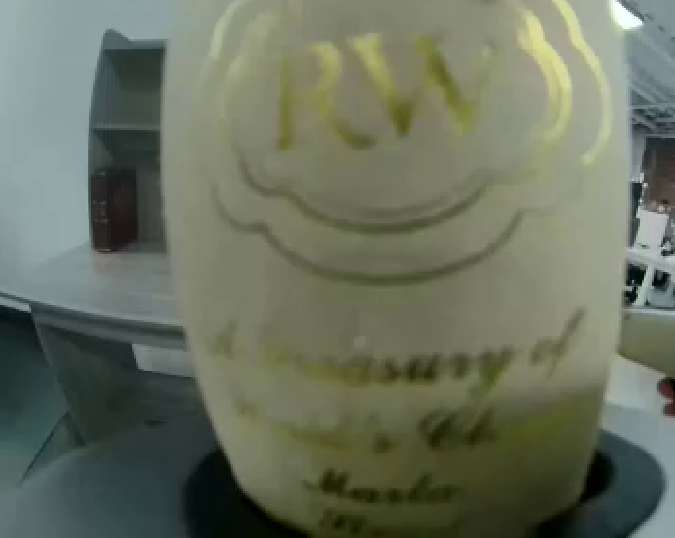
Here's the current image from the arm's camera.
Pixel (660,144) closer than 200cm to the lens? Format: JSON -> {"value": false}
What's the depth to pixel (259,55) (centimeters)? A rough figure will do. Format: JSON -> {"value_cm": 5}
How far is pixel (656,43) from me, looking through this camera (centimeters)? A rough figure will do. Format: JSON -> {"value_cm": 115}
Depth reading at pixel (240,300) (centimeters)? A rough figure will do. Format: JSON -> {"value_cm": 6}
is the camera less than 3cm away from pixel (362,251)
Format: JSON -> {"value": false}
